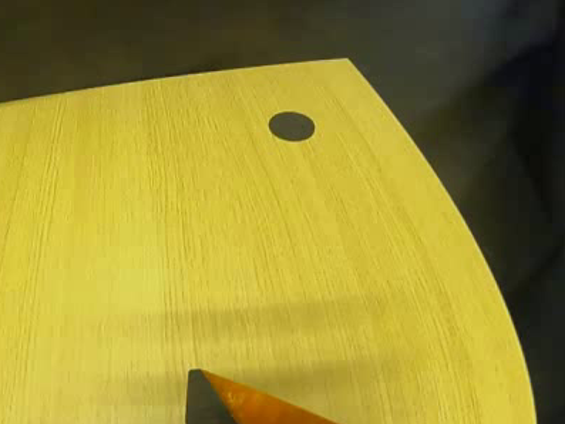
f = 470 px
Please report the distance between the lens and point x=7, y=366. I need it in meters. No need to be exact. ~0.31 meters.
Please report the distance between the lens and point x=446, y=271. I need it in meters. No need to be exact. ~0.43 meters.
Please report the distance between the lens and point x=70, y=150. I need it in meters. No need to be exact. ~0.49 meters.
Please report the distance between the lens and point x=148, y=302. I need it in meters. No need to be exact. ~0.38 meters.
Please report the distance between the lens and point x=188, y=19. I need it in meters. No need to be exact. ~0.53 meters.
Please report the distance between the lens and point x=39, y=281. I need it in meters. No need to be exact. ~0.37 meters.
